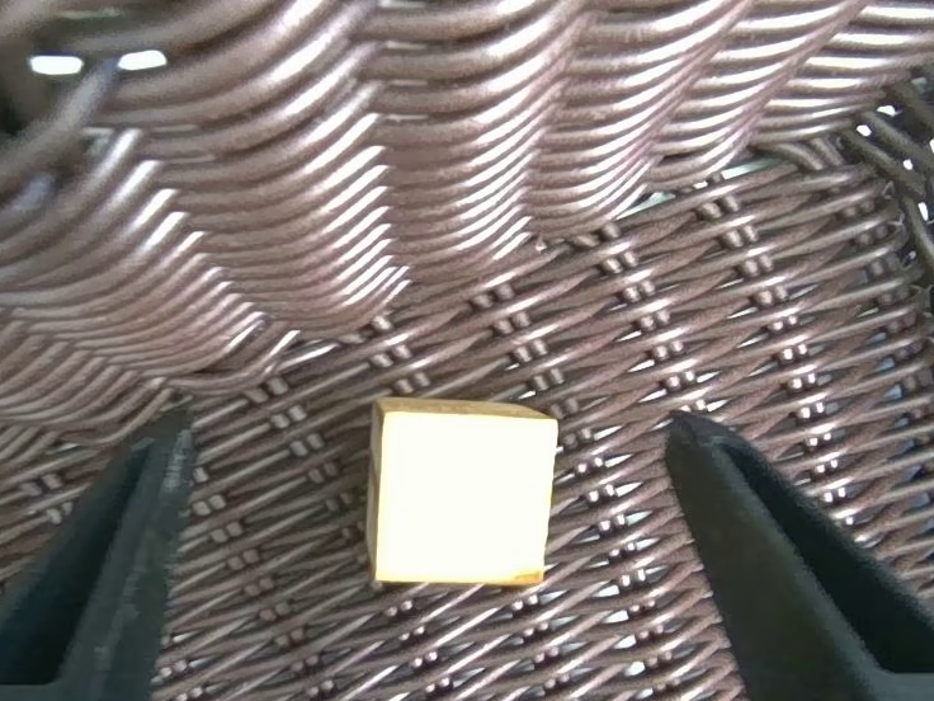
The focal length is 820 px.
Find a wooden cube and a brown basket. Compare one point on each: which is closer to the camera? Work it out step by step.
Wooden cube: at (460, 499), depth ≈ 12.3 cm
Brown basket: at (781, 213), depth ≈ 14.3 cm
Comparison: 12.3 < 14.3
Closer: wooden cube
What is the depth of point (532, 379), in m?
0.146
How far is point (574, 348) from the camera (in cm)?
14.5
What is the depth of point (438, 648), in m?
0.158
